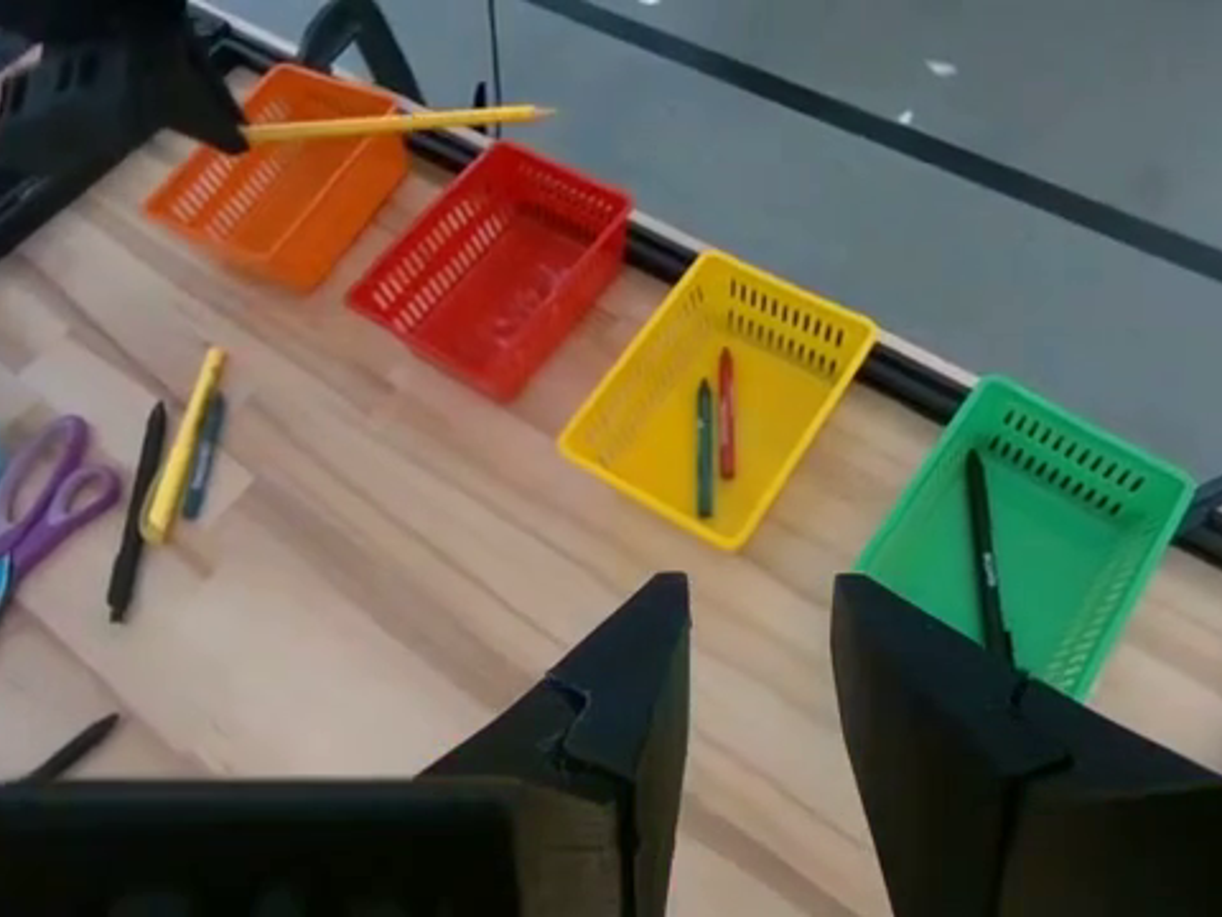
### Give me the width of the yellow bin, please.
Around 117 mm, I'd say.

### What's the distance from my viewpoint to the black pen seen at (x=989, y=589)?
That's 430 mm.

